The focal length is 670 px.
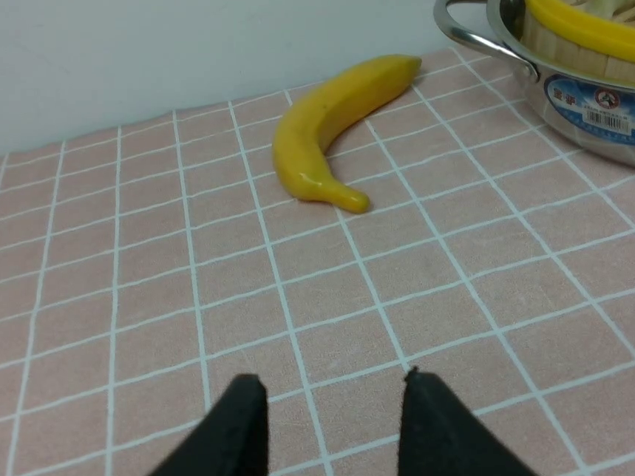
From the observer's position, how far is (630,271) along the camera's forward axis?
32.6 cm

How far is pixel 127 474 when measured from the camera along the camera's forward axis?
11.17 inches

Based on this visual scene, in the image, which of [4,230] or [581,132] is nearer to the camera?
[581,132]

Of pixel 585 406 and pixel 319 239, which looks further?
pixel 319 239

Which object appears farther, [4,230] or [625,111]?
[4,230]

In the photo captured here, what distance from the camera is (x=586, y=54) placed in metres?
0.341

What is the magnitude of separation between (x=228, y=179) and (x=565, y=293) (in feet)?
0.772

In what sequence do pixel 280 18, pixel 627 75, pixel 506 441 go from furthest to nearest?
1. pixel 280 18
2. pixel 627 75
3. pixel 506 441

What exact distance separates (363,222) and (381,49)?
210 mm

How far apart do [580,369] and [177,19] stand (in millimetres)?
377

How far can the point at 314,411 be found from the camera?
292 millimetres

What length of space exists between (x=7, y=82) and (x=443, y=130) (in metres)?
0.326

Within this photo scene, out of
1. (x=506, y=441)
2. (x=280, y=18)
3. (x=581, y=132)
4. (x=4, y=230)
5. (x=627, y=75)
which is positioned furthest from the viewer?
(x=280, y=18)

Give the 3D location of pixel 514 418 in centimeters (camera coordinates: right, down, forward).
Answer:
(8.1, 7.4, 27.2)

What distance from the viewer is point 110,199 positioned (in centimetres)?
46.3

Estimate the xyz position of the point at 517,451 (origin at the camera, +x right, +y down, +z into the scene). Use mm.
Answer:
(78, 84, 260)

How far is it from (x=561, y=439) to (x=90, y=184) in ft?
1.189

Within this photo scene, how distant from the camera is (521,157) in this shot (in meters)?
0.417

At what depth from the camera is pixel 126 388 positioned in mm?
323

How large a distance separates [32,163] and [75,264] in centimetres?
15.5

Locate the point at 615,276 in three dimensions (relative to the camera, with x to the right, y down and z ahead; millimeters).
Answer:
(145, 19, 325)

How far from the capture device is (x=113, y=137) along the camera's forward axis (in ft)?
1.762

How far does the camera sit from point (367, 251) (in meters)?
0.372
